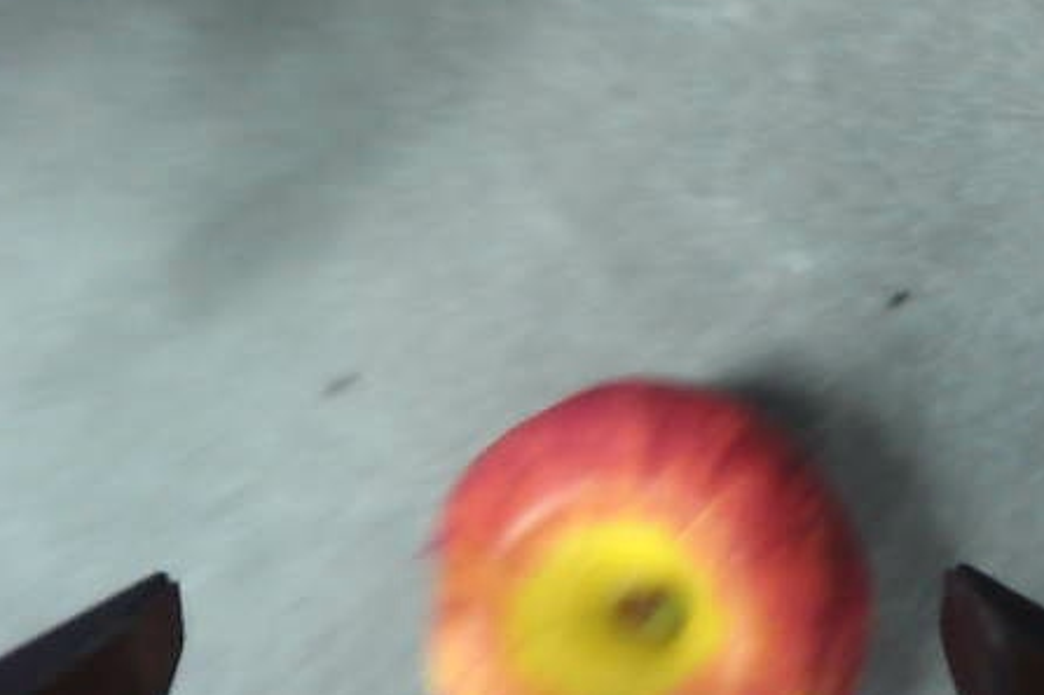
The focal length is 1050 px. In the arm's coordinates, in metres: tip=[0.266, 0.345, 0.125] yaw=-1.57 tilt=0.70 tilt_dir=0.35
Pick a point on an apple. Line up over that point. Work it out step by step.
Apple: pixel (649, 628)
Spot straight below the gripper: (629, 613)
Offset right in the image: about 0.002 m
Offset up in the image: about -0.002 m
Image right, in the arm's axes = (cos(yaw), sin(yaw)) = (cos(-1.57), sin(-1.57)) = (0.001, -1.000)
Image up, in the arm's axes = (-sin(yaw), cos(yaw)) = (1.000, 0.001)
Move = offset right * image right + offset up * image up = 0.002 * (0.001, -1.000) + (-0.002) * (1.000, 0.001) = (-0.002, -0.002) m
Goal = tip + move = (0.266, 0.345) + (-0.002, -0.002) = (0.264, 0.343) m
Distance to move = sqrt((-0.002)^2 + (-0.002)^2) = 0.003 m
Already lined up (within 0.02 m)? 0.003 < 0.02, so yes
